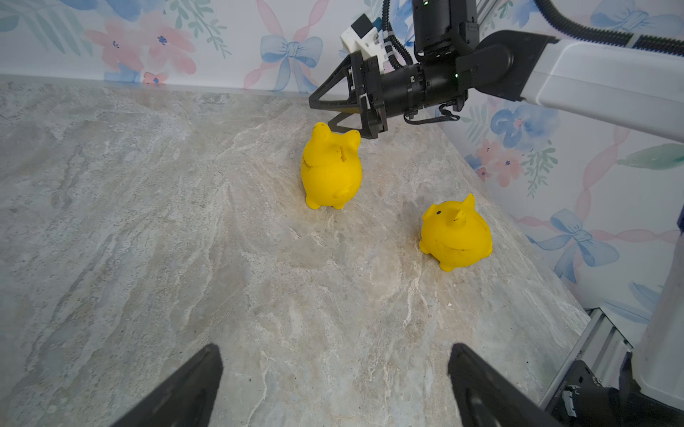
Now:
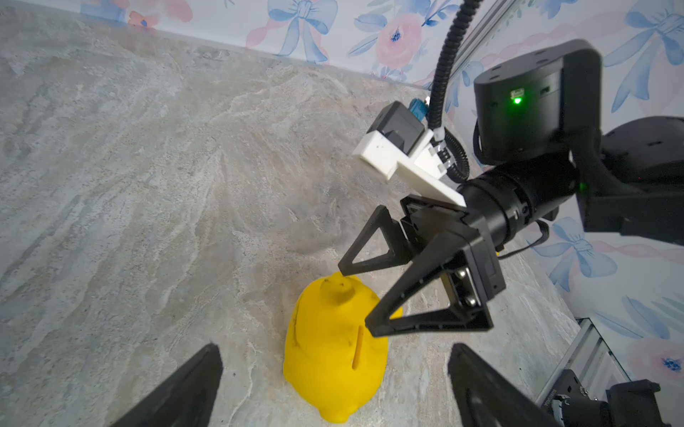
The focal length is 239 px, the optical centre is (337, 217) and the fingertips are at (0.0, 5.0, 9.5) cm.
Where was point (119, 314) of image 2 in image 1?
[149, 332]
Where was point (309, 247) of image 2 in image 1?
[311, 261]
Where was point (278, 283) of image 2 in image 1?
[285, 296]
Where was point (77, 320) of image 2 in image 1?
[115, 340]
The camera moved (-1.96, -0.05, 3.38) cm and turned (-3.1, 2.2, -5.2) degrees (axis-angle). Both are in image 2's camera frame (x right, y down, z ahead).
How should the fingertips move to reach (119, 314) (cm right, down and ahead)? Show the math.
Match in image 1: (149, 332)
Lens distortion: small, but non-square pixels can throw off triangulation
Estimated depth ~ 21.7 cm
Right of the camera ~ -19.8 cm
Down from the camera ~ 8.2 cm
Offset = (right, down, depth) - fingertips = (-19.8, 8.2, 21.7) - (0.0, 5.0, 9.5) = (-19.8, 3.2, 12.2) cm
Is that point where the fingertips would close? no
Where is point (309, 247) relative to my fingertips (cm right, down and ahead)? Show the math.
Match in image 1: (311, 261)
Lens distortion: small
Corrected for the turn = (311, 261) rotated by (3.1, -2.2, 5.2) degrees = (299, 245)
Parallax in x = 299 - 309 = -10 px
Pixels from centre = 299 - 337 = -38 px
Depth = (focal length * move right - pixels from centre * move ahead) / parallax = (239 * (-1.96) - (-38) * 3.38) / (-10) = (-468.44 - (-128.44)) / (-10) = -340 / (-10) = 34.0 cm
Right of the camera ~ -3.9 cm
Down from the camera ~ 4.0 cm
Offset = (right, down, depth) - fingertips = (-3.9, 4.0, 34.0) - (0.0, 5.0, 9.5) = (-3.9, -1.0, 24.5) cm
Is that point where the fingertips would close? no
